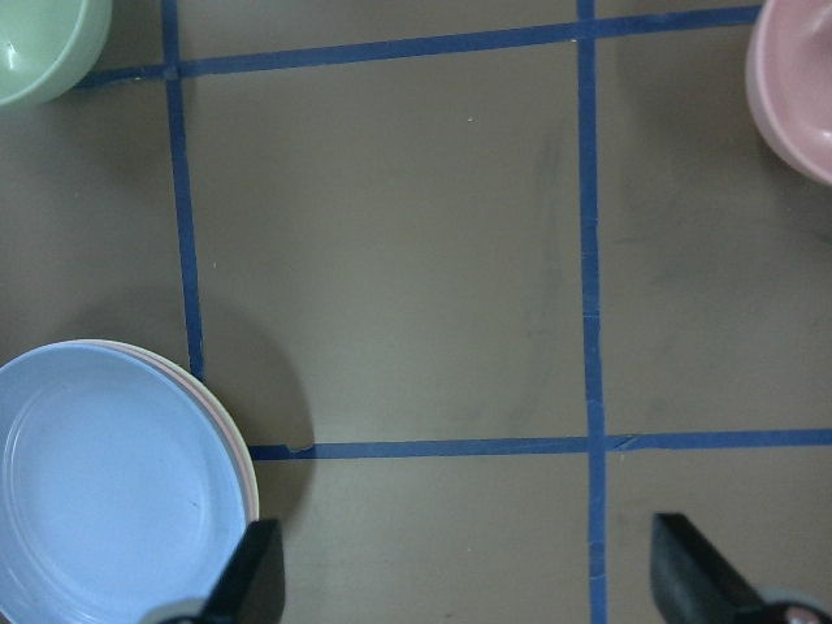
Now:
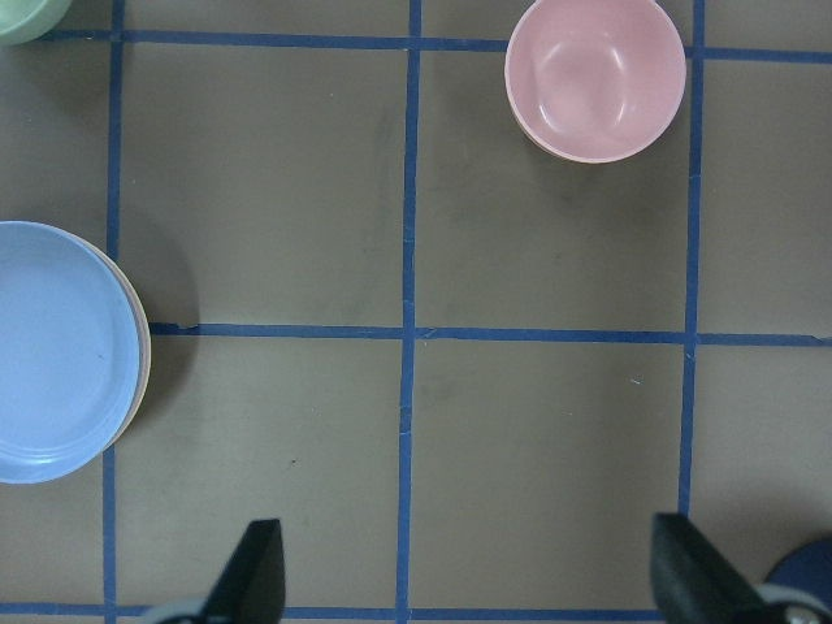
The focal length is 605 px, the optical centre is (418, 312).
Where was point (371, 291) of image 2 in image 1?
[540, 390]
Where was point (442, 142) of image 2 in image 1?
[634, 172]
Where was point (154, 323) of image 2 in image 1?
[256, 446]
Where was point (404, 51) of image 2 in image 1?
[572, 43]
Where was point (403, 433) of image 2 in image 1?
[596, 577]
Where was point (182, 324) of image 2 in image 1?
[293, 446]
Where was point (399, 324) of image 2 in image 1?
[583, 432]
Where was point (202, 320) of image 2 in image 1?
[317, 439]
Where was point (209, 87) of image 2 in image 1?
[300, 127]
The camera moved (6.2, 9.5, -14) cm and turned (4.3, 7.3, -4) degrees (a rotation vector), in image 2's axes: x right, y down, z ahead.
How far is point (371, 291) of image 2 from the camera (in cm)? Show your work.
Same point in image 1: (540, 390)
Lens distortion: small
Corrected for the turn = (540, 390) rotated by (-4.3, -7.3, 4) degrees = (455, 441)
Shift in y = 441 - 291 = 150 px
Pixels from centre = 441 - 312 = 129 px
Depth = (focal length * move down - pixels from centre * move ahead) / shift = (605 * 9.5 - 129 * (-14)) / 150 = (5747.5 - (-1806)) / 150 = 7553.5 / 150 = 50.4 cm
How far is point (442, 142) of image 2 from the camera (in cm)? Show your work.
Same point in image 1: (634, 172)
Lens distortion: small
Corrected for the turn = (634, 172) rotated by (-4.3, -7.3, 4) degrees = (555, 235)
Shift in x = 555 - 442 = 113 px
Pixels from centre = 555 - 418 = 137 px
Depth = (focal length * move right - pixels from centre * move ahead) / shift = (605 * 6.2 - 137 * (-14)) / 113 = (3751 - (-1918)) / 113 = 5669 / 113 = 50.2 cm
